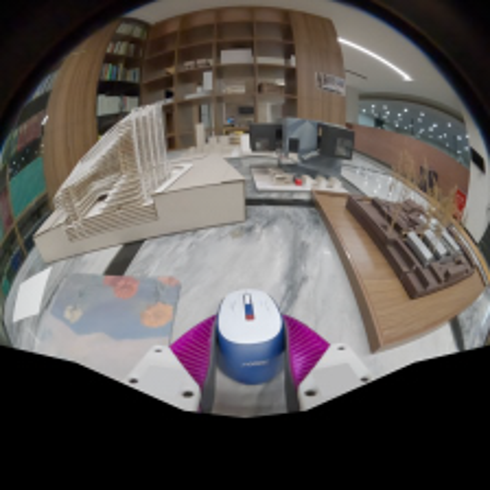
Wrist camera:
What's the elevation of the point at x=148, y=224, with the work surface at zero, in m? 0.030
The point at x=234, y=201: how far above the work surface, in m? 0.048
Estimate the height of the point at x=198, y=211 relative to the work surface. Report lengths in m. 0.038
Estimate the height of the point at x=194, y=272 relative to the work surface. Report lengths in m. 0.000
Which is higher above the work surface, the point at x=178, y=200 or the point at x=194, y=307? point at x=178, y=200
